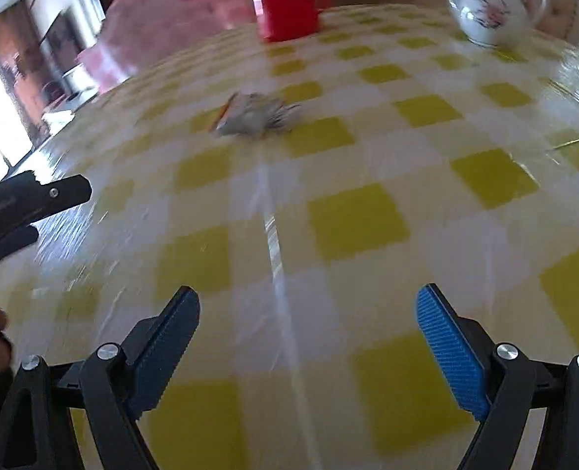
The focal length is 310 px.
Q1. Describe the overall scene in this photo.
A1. A table covered with a checked cloth fills most of the view, with a small shiny packet lying on it. A red object and a white piece of crockery with a floral pattern are partly visible at the far side. Dark gripper fingers reach in from the bottom of the photo.

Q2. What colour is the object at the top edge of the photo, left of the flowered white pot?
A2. Red.

Q3. So is the white flowered teapot near [495, 6] further from the camera than 11 centimetres, would you say? Answer yes or no.
A3. Yes

Q4. Can you tell how far the yellow-and-white checked tablecloth near [357, 216] is from the camera? Use centimeters. A rough figure will do. Say it as you would aloud.
A4. Nineteen centimetres

Q5. In this photo, does the point at [424, 244] lie less than 36 centimetres from the point the shot was taken from? Answer yes or no.
A5. Yes

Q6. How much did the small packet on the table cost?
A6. Can't tell from the photo.

Q7. Which of the small silvery snack packet near [253, 116] or the point at [286, 276] is the shorter distance from the camera?
A7. The point at [286, 276]

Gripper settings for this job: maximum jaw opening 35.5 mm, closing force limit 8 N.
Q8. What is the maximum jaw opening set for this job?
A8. The maximum jaw opening is 35.5 mm.

